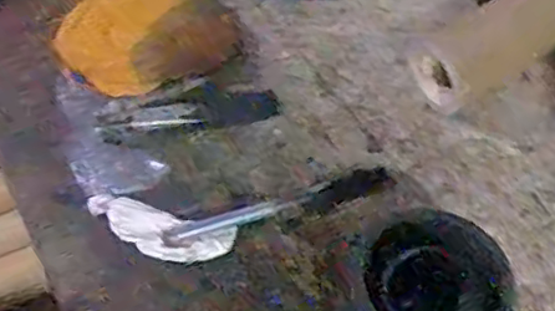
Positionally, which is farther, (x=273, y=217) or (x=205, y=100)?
(x=205, y=100)

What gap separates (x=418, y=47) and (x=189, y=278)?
1.090 feet

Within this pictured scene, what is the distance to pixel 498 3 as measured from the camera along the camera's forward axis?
71.5cm

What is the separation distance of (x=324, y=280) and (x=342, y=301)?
0.02m

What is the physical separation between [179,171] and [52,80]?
0.529ft

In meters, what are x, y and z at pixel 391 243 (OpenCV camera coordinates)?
(0.089, 0.068, 0.565)

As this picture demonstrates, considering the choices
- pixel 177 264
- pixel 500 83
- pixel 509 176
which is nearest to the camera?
pixel 177 264

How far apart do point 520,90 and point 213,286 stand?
0.35 meters

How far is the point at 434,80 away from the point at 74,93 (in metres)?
0.33

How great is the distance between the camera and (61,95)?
0.66 meters

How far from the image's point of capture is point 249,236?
578 mm

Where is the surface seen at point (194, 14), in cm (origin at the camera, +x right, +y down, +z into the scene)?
(-8.1, -13.9, 72.2)

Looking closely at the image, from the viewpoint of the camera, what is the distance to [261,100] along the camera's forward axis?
26.44 inches

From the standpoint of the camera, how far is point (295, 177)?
2.009ft

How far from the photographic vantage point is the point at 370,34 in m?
0.74

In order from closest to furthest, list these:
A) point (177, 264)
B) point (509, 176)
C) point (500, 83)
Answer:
point (177, 264) → point (509, 176) → point (500, 83)

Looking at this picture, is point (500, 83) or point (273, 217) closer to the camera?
point (273, 217)

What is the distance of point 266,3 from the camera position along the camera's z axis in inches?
29.62

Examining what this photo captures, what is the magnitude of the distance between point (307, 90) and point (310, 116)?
0.04m

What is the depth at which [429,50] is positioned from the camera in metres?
0.72

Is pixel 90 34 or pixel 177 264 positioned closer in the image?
pixel 177 264

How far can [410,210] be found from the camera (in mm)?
586

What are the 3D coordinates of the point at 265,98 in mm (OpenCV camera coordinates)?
(-11, -52, 673)
